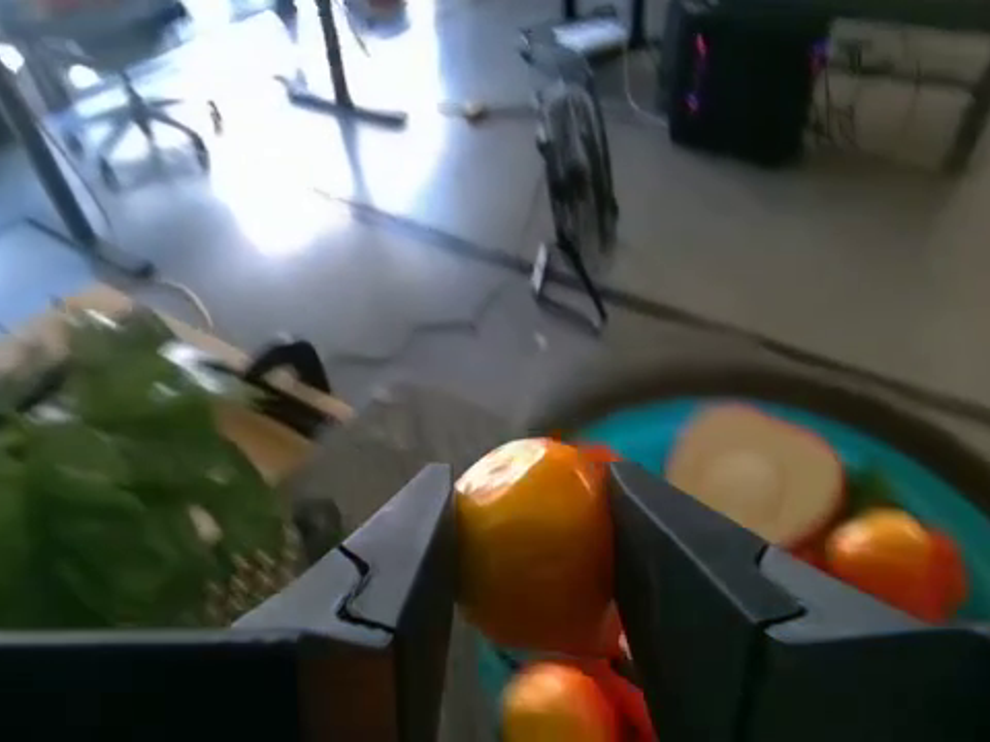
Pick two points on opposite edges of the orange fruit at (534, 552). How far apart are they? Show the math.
Real span ≈ 3.1 cm
Edge pixels: (534, 440), (534, 648)
Span in the image = 648 − 440 = 208 px
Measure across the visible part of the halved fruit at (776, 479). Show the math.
Real span ≈ 5.6 cm
Edge pixels: (687, 427), (835, 513)
Span in the image = √((835 − 687)² + (513 − 427)²) = 171 px
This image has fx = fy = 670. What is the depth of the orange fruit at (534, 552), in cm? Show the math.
Distance from the camera = focal length × real span ÷ span in the image = 670 × 3.1 ÷ 208 = 10.0 cm
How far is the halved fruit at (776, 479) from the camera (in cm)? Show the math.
Distance from the camera = focal length × real span ÷ span in the image = 670 × 5.6 ÷ 171 = 21.9 cm
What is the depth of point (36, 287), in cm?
221.7
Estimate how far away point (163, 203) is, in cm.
263.6
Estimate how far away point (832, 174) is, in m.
2.394
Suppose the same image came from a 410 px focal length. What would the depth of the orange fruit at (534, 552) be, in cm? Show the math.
Distance from the camera = focal length × real span ÷ span in the image = 410 × 3.1 ÷ 208 = 6.1 cm
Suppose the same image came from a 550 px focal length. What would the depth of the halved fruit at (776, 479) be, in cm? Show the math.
Distance from the camera = focal length × real span ÷ span in the image = 550 × 5.6 ÷ 171 = 18.0 cm
